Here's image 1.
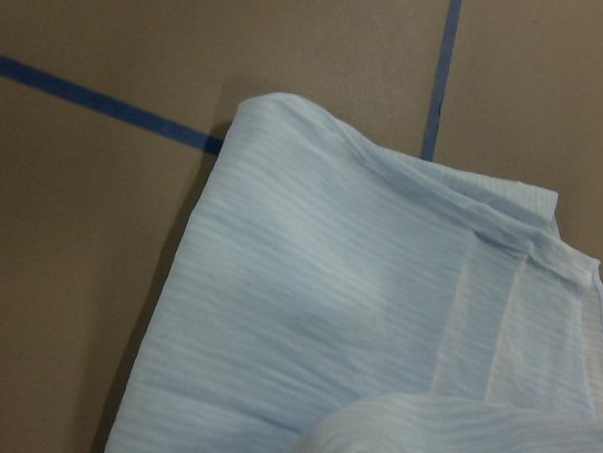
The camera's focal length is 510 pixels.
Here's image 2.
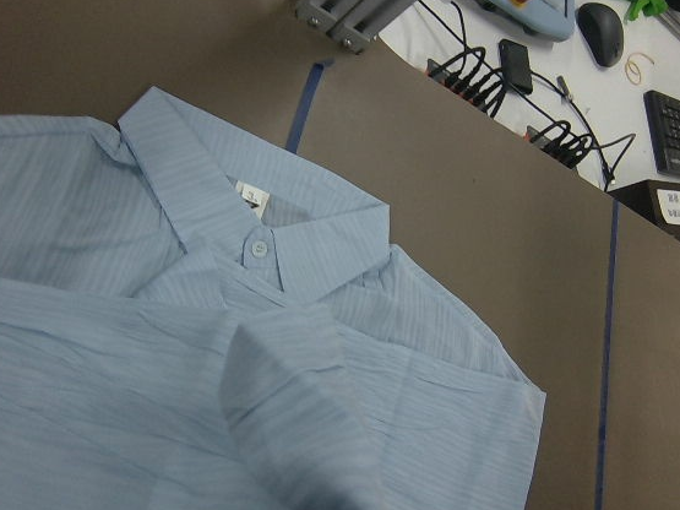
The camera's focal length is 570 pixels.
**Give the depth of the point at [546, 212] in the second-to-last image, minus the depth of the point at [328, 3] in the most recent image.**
-8.5 centimetres

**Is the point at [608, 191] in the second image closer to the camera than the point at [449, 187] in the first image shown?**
Nope

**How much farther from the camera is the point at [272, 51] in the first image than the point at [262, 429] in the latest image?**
10.2 centimetres

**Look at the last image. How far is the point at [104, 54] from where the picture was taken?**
37.1 centimetres

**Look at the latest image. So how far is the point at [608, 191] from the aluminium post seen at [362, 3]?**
58.3 centimetres

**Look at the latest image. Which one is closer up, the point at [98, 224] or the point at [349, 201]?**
The point at [98, 224]

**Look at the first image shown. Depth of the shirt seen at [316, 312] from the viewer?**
27.9 centimetres

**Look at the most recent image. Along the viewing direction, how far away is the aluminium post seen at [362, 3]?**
42.7 centimetres

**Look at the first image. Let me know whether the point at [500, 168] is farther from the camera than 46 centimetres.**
Nope

